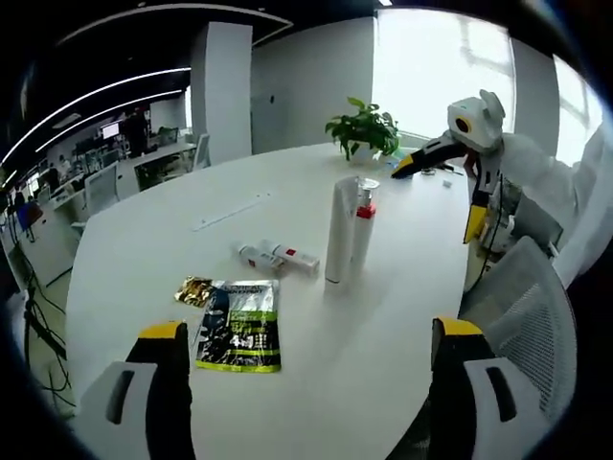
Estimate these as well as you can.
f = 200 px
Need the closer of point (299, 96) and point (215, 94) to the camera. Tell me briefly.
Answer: point (215, 94)
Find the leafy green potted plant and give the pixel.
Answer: (364, 126)
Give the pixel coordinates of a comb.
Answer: I'd need a view that shows the comb, and this one doesn't.
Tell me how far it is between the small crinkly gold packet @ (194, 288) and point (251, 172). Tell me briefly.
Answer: Roughly 26.1 inches in a straight line.
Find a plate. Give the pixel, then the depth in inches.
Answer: I can't tell, because I don't see any plate.
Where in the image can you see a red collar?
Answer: (366, 210)
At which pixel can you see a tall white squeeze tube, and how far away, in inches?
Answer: (339, 230), 10.0 inches
